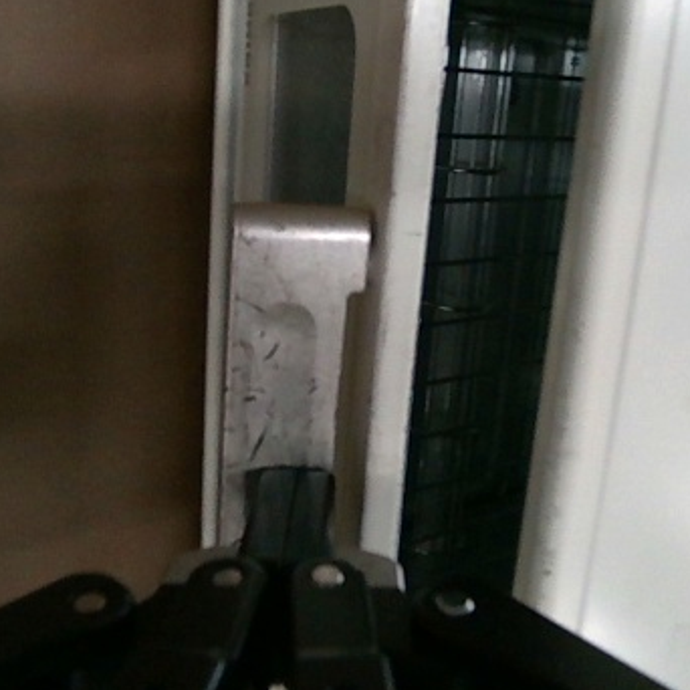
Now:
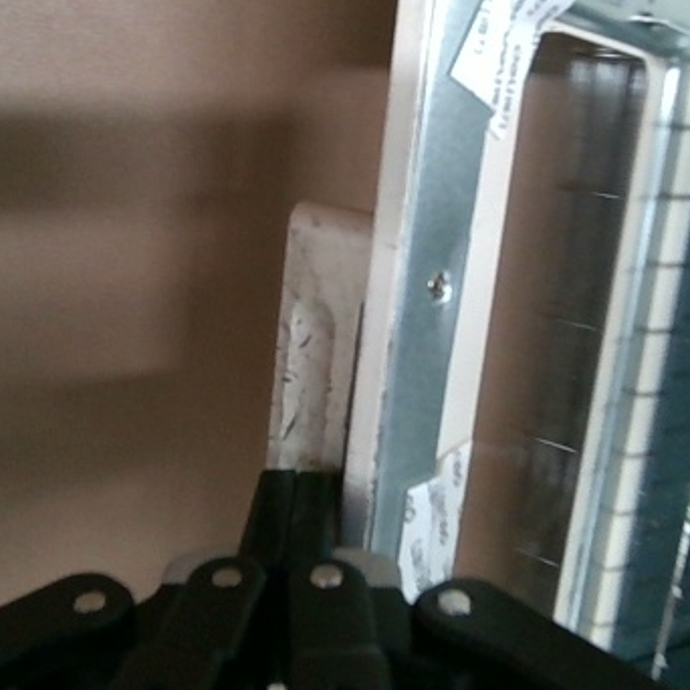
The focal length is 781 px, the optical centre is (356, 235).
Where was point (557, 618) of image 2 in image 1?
[204, 526]
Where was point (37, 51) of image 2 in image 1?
out of view
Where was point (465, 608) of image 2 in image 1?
on the gripper
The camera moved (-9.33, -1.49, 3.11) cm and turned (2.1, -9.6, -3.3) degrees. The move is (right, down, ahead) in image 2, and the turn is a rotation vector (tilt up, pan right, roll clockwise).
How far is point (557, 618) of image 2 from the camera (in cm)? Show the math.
Same point in image 1: (204, 526)
Lens distortion: small
With the camera's turn undone = (204, 526) rotated by (-2.1, 9.6, 3.3) degrees = (318, 547)
Shift in x = 318 − 557 = -239 px
Pixels from centre = 318 − 356 = -38 px
Depth = (focal length × move right − pixels from centre × move ahead) ÷ shift = (781 × (-9.33) − (-38) × 3.11) ÷ (-239) = (-7286.73 − (-118.18)) ÷ (-239) = -7168.55 ÷ (-239) = 30.0 cm
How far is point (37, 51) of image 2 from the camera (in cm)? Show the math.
Same point in image 1: out of view, so can't triangulate
Depth ≈ 20.7 cm
